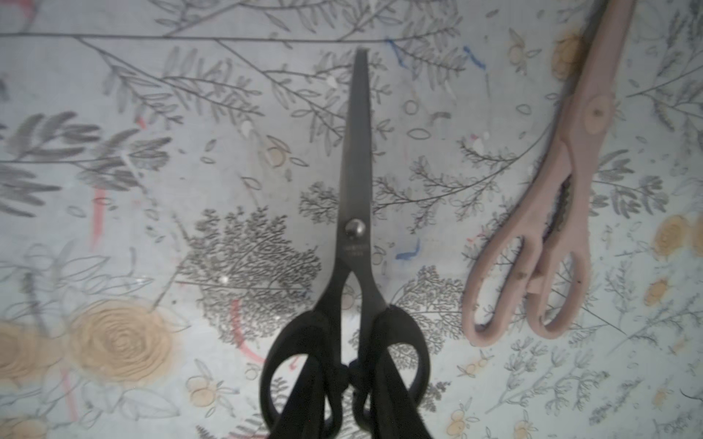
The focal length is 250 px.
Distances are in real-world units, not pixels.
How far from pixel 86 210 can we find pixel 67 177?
0.012 m

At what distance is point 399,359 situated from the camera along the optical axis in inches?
5.51

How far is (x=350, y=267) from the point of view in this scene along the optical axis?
0.092 m

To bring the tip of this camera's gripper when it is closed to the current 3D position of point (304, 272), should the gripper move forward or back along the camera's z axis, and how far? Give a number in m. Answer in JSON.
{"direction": "forward", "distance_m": 0.021}

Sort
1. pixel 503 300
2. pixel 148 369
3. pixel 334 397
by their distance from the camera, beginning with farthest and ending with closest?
pixel 503 300 > pixel 148 369 > pixel 334 397

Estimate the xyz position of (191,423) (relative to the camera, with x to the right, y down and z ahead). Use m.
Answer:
(-0.078, 0.095, 0.123)

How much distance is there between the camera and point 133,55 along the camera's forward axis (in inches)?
3.36

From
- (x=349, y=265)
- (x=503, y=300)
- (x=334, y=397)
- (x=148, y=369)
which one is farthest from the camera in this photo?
(x=503, y=300)

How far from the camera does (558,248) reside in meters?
0.135

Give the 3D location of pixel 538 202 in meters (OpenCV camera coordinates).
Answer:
(0.098, -0.008, 0.127)

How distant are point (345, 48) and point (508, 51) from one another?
7.6cm

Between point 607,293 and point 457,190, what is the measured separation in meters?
0.139

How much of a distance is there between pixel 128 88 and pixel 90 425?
0.458ft

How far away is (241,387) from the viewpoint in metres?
0.124

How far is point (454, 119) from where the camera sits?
11.4cm

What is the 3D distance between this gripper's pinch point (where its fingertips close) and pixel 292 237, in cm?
5.2

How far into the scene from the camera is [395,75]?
0.104 m

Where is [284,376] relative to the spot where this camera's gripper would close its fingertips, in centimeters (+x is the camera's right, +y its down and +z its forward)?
(-3.3, 2.5, 3.2)

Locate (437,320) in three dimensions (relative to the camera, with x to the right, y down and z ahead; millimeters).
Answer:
(51, 53, 139)

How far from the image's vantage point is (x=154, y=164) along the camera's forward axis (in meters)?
0.094

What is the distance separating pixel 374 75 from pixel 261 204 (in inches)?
2.73

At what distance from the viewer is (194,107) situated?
0.304 ft

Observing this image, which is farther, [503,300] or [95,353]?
[503,300]

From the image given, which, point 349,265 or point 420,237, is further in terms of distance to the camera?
point 420,237

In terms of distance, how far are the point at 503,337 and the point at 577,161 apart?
10.3cm

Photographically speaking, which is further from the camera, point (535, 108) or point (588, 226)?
point (588, 226)

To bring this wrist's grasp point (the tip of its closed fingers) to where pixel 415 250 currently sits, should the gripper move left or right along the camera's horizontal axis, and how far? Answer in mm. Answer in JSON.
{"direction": "right", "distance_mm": 34}
